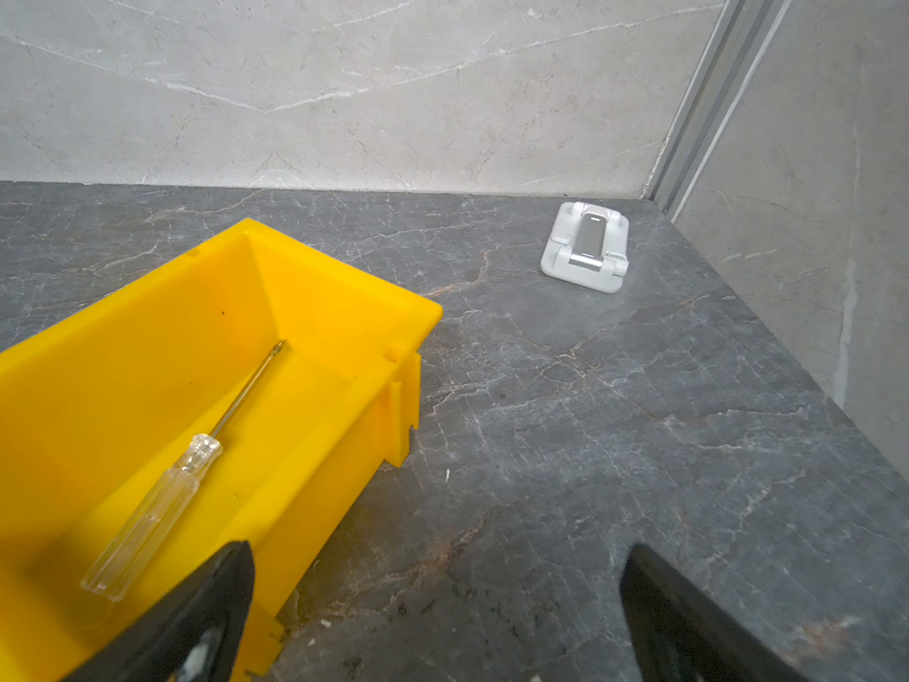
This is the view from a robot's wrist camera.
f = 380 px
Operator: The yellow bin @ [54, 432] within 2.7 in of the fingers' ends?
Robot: no
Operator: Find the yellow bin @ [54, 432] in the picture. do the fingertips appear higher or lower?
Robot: lower
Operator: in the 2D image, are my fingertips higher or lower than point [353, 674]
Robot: higher
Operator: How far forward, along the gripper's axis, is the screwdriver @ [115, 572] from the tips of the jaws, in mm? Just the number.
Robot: 35
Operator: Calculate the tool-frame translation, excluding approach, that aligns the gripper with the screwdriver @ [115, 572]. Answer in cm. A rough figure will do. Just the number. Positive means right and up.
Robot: [-14, -6]
